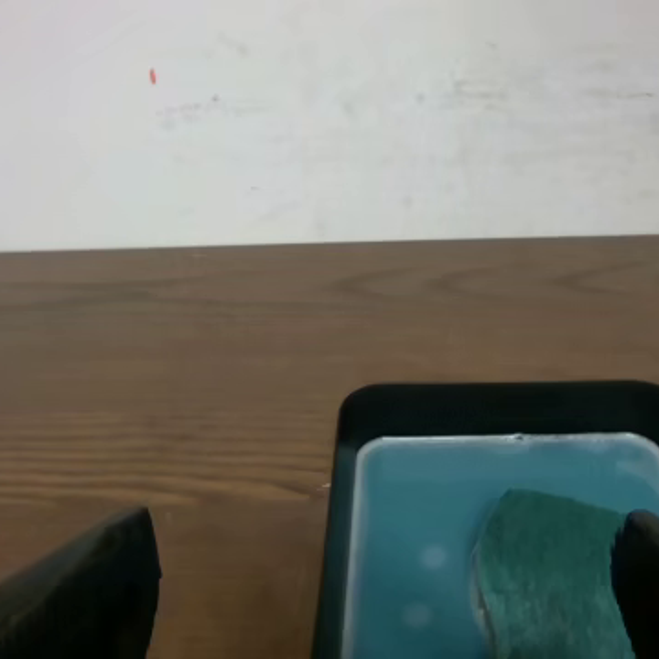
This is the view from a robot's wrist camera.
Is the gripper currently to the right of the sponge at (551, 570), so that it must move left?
nope
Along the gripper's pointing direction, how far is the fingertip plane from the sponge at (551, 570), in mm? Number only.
108
